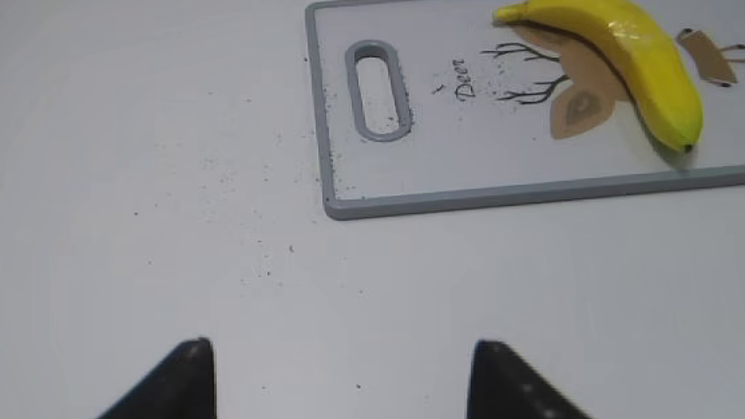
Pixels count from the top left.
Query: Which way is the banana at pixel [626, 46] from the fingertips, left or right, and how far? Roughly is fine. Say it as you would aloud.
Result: Twenty centimetres to the right.
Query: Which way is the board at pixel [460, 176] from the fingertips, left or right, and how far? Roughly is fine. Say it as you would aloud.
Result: Eight centimetres to the right.
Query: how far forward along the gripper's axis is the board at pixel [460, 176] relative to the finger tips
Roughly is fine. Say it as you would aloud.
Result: Thirty-one centimetres.
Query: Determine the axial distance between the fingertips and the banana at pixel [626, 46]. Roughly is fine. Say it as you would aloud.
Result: Thirty-seven centimetres.
